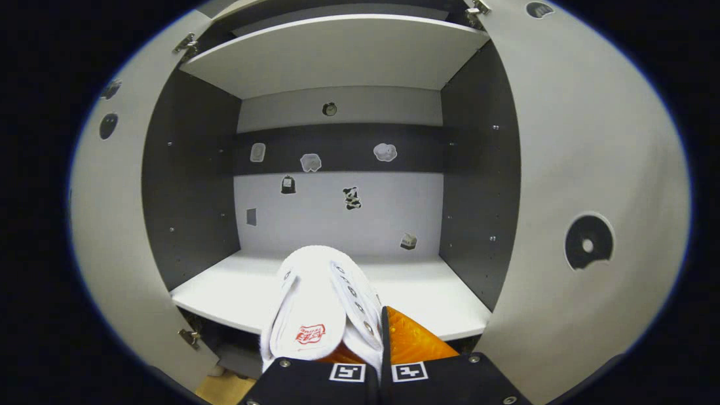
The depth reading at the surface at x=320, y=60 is 0.287 meters.
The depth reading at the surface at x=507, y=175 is 0.201 meters.
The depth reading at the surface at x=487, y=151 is 0.242 meters.
